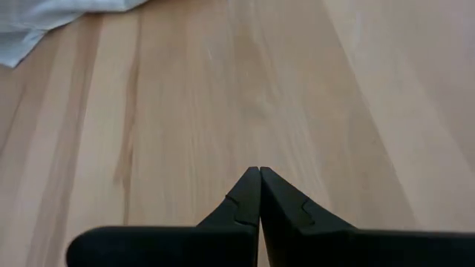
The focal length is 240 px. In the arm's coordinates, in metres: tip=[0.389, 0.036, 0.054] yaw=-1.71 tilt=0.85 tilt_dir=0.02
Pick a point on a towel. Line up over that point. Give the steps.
Towel: at (51, 15)
Spot straight below the gripper: (270, 202)
Offset right in the image: about -0.222 m
Offset up in the image: about 0.197 m
Image right, in the arm's axes = (cos(yaw), sin(yaw)) = (cos(-1.71), sin(-1.71)) = (-0.139, -0.990)
Image up, in the arm's axes = (-sin(yaw), cos(yaw)) = (0.990, -0.139)
Move = offset right * image right + offset up * image up = -0.222 * (-0.139, -0.990) + 0.197 * (0.990, -0.139) = (0.226, 0.192) m
Goal = tip + move = (0.389, 0.036) + (0.226, 0.192) = (0.615, 0.228) m
Distance to move = sqrt(0.226^2 + 0.192^2) = 0.297 m
Lined up before moving (within 0.02 m)? 0.297 >= 0.02, so no
